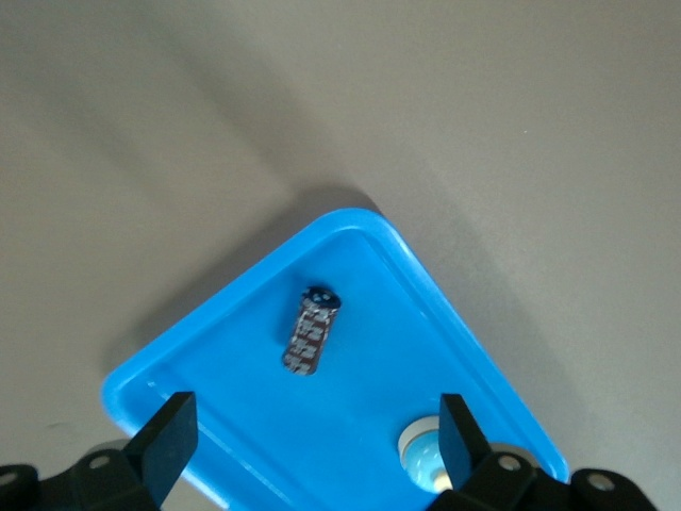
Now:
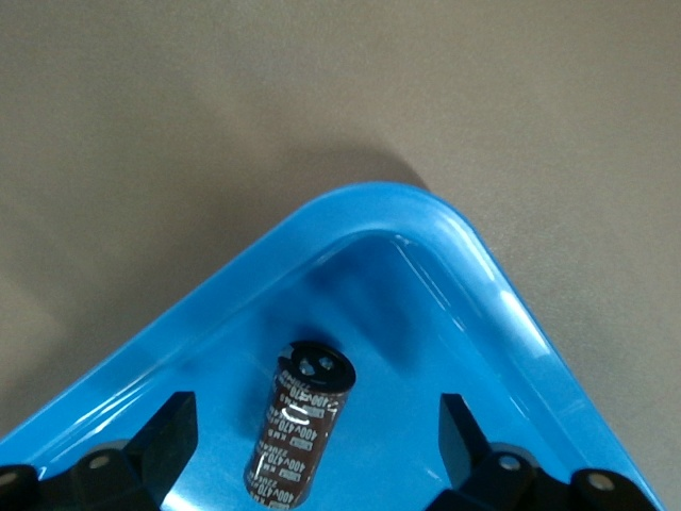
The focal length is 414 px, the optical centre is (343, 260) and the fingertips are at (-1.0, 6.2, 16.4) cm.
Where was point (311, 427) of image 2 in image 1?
[320, 327]
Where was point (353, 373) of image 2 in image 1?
[340, 301]
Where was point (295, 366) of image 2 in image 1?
[310, 297]
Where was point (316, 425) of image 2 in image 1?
[322, 326]
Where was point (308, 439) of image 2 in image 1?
[318, 333]
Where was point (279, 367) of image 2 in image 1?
[302, 297]
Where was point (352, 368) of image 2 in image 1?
[340, 299]
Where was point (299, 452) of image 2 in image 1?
[313, 341]
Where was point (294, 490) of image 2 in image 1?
[310, 363]
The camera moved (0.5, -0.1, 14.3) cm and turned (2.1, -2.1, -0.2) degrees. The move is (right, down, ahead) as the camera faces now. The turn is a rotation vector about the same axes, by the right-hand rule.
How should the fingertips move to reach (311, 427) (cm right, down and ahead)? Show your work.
Match in image 1: (320, 327)
Lens distortion: small
Corrected for the turn = (320, 327) rotated by (-2.1, 2.1, 0.2) degrees = (335, 343)
Shift in y = 343 - 427 = -84 px
Pixels from centre = 343 - 260 = 83 px
Depth = (focal length × move down - pixels from centre × move ahead) / shift = (414 × (-0.1) - 83 × 14.3) / (-84) = (-41.4 - 1186.9) / (-84) = -1228.3 / (-84) = 14.6 cm
Right of the camera = (x - centre x) × depth / focal length = (311 - 343) × 14.6 / 414 = -1.1 cm
Down from the camera = (y - centre y) × depth / focal length = (427 - 260) × 14.6 / 414 = 5.9 cm
From the fingertips = (right, down, depth) - fingertips = (-1.1, 5.9, 14.6) - (-1.0, 6.2, 16.4) = (-0.1, -0.3, -1.8) cm
Would the fingertips close on that exact spot? yes
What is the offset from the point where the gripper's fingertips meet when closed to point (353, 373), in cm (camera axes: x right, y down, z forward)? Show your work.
Match in image 1: (340, 301)
Lens distortion: small
Corrected for the turn = (340, 301) rotated by (-2.1, 2.1, 0.2) degrees = (355, 316)
Shift in y = 316 - 373 = -57 px
Pixels from centre = 316 - 260 = 56 px
Depth = (focal length × move down - pixels from centre × move ahead) / shift = (414 × (-0.1) - 56 × 14.3) / (-57) = (-41.4 - 800.8) / (-57) = -842.2 / (-57) = 14.8 cm
Right of the camera = (x - centre x) × depth / focal length = (353 - 343) × 14.8 / 414 = 0.4 cm
Down from the camera = (y - centre y) × depth / focal length = (373 - 260) × 14.8 / 414 = 4.0 cm
From the fingertips = (right, down, depth) - fingertips = (0.4, 4.0, 14.8) - (-1.0, 6.2, 16.4) = (1.4, -2.2, -1.6) cm
Would the fingertips close on that exact spot? no
